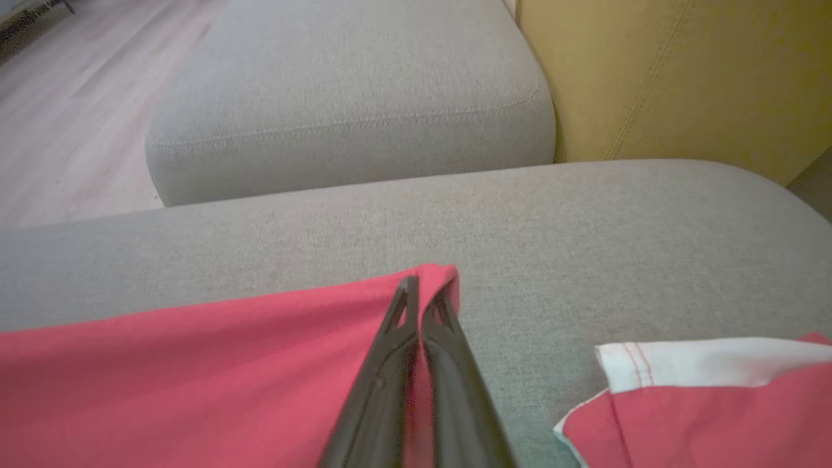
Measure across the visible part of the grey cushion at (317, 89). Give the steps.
Real size ≈ 50.5 cm
Edges: (157, 107), (537, 65)
Size in the image = √((537 − 157)² + (107 − 65)²) = 382 px
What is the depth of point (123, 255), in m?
0.235
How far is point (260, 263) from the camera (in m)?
0.216
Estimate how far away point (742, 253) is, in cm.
20.5
